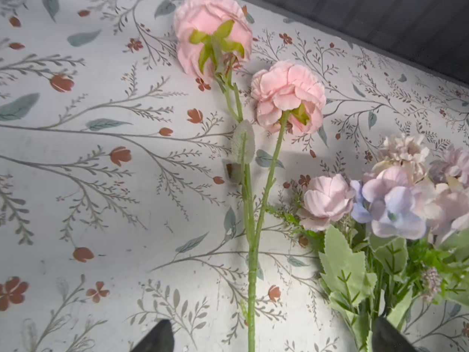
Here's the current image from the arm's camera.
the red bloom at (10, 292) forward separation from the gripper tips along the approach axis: 5 centimeters
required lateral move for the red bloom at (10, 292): left
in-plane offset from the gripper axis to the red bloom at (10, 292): 16 centimeters to the left / 3 centimeters down
